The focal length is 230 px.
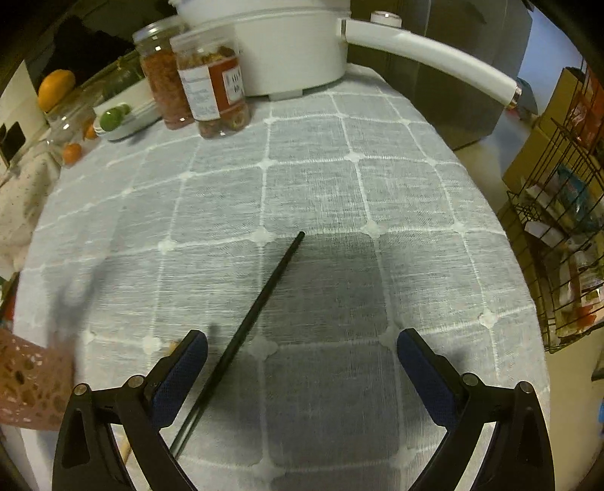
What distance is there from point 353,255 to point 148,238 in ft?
0.49

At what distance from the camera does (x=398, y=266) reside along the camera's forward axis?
0.435 feet

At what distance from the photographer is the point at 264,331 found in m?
0.12

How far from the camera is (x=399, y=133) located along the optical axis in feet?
0.62

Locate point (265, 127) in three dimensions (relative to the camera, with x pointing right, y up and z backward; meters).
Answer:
(-0.037, 0.136, -0.197)

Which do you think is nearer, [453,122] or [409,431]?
[409,431]

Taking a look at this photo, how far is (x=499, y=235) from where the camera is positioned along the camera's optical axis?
0.14 meters

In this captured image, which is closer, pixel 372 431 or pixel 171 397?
pixel 171 397

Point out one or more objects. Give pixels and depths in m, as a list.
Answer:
- black chopstick (261,302): 0.126 m

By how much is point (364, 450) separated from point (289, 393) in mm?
52

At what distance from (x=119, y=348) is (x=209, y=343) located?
0.07 meters

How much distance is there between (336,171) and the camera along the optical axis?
0.17 metres

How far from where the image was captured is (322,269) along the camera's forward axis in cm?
13.4

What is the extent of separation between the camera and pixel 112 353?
11.1cm

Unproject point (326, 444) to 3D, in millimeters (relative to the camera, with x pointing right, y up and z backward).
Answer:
(12, -90, -92)

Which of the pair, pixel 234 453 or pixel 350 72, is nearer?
pixel 234 453

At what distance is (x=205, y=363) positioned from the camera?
0.11m
